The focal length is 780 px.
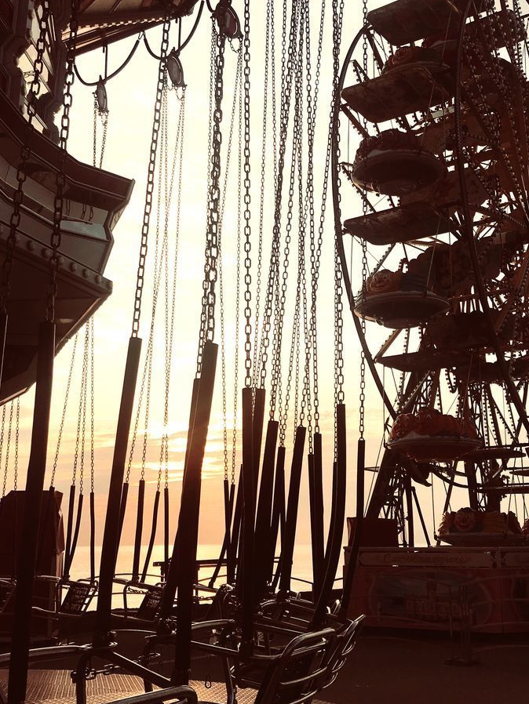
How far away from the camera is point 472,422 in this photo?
56.7 feet

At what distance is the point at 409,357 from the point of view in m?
21.2

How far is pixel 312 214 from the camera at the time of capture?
649cm

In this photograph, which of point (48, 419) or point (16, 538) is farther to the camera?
point (16, 538)

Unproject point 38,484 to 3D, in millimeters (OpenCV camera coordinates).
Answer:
(-739, 436, 2597)

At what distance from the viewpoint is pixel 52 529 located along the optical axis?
1183cm

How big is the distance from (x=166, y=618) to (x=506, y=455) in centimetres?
1716

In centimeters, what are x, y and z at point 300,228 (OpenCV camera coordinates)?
(29, -99, 622)

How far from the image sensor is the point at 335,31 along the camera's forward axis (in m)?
6.58

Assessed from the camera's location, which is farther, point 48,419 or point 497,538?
point 497,538

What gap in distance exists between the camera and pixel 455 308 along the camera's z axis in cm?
2166

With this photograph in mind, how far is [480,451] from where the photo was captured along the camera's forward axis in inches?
776

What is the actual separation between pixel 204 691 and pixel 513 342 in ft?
53.8

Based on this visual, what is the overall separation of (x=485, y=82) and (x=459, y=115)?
5.82 metres

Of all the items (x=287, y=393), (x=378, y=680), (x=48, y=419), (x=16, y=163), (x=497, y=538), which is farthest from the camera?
(x=497, y=538)

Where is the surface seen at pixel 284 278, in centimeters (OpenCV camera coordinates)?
(16, -57, 608)

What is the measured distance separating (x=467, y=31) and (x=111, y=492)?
21631 mm

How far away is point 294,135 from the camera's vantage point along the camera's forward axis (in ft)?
21.1

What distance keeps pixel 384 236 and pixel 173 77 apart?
482 inches

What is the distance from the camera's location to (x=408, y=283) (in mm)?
18683

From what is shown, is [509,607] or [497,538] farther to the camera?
[497,538]

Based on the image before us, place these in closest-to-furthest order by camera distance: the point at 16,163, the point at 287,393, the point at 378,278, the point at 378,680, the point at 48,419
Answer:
the point at 48,419, the point at 16,163, the point at 287,393, the point at 378,680, the point at 378,278

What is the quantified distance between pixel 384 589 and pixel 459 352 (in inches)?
360
